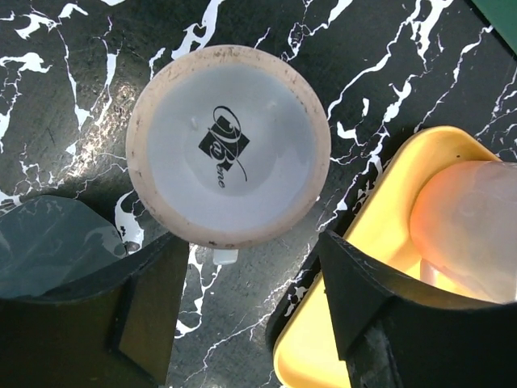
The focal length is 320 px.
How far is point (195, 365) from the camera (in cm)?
23.0
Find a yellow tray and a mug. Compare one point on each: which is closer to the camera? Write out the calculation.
Yellow tray: pixel (308, 363), depth ≈ 24.4 cm
Mug: pixel (229, 139), depth ≈ 10.6 cm
Compare the depths: 10.6 < 24.4
Answer: mug
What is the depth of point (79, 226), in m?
0.189
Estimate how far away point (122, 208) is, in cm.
19.2
